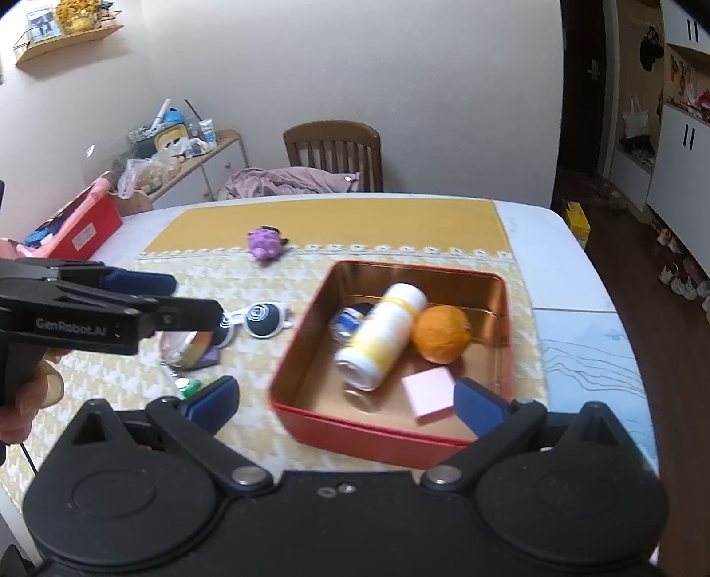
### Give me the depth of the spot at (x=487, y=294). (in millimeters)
Around 323 millimeters.

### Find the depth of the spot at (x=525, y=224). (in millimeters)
Around 478 millimeters.

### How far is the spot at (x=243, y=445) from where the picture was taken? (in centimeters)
Around 27.5 centimeters.

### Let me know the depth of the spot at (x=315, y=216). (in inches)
Around 22.2 inches.

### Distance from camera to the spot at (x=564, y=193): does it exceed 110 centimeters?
Yes.

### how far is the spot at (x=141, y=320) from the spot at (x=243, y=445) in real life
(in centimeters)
Around 19.2 centimeters.

